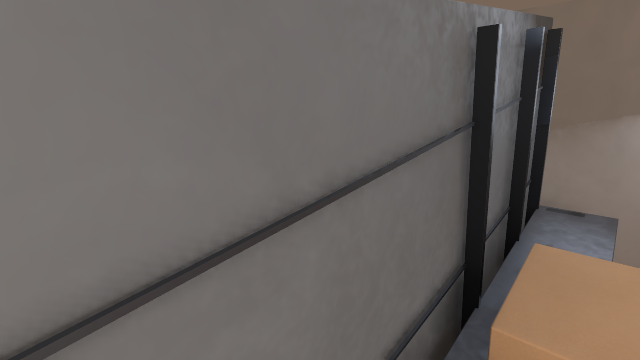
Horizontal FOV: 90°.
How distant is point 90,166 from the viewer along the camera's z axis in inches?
11.20

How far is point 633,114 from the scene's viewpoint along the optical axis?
5.430ft

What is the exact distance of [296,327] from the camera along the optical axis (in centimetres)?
52.4

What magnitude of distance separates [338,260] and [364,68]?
34.2 centimetres

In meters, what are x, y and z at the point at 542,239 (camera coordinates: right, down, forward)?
(1.007, 0.269, 1.449)

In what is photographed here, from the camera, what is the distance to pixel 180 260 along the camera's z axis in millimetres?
360

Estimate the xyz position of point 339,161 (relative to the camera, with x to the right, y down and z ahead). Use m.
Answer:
(0.033, -0.031, 0.539)

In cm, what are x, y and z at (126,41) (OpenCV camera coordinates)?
(-17.5, -12.5, 29.0)

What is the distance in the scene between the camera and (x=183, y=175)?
1.139 feet

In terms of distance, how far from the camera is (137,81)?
0.988ft

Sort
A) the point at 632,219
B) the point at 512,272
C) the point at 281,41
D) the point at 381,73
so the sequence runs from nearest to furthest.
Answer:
the point at 281,41, the point at 381,73, the point at 512,272, the point at 632,219

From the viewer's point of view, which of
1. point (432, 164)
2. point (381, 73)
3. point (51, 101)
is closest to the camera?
point (51, 101)

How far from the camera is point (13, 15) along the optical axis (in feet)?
0.773

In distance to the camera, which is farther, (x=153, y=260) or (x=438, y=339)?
(x=438, y=339)

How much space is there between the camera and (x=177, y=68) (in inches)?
12.82

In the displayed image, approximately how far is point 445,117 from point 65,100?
782 mm

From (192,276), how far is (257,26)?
0.298 meters

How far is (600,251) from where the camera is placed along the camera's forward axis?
1.324 meters

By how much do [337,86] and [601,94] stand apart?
6.351 ft

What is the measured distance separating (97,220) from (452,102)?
32.22 inches

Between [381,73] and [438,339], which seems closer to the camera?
[381,73]

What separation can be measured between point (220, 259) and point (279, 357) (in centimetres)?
23.8

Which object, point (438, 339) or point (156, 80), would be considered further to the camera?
point (438, 339)
